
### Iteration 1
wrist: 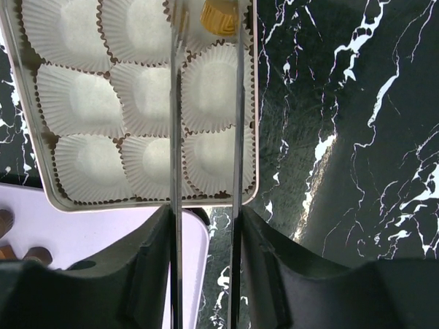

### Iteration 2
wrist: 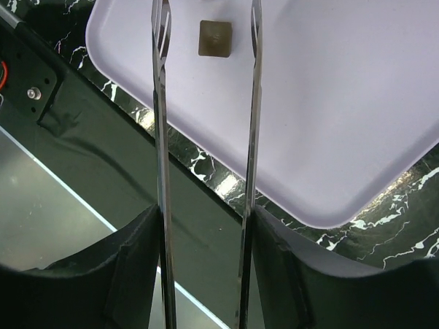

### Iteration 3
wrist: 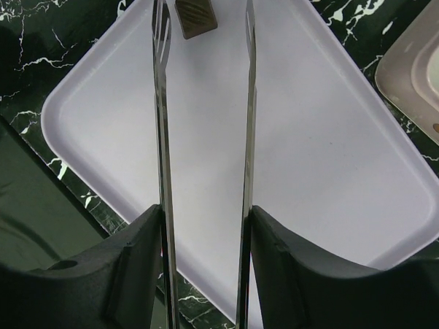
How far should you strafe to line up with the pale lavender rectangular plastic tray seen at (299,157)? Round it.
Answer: Right by 8 cm
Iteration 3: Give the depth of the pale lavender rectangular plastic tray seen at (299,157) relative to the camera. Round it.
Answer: 24 cm
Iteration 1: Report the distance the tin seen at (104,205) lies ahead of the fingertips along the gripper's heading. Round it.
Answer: 6 cm
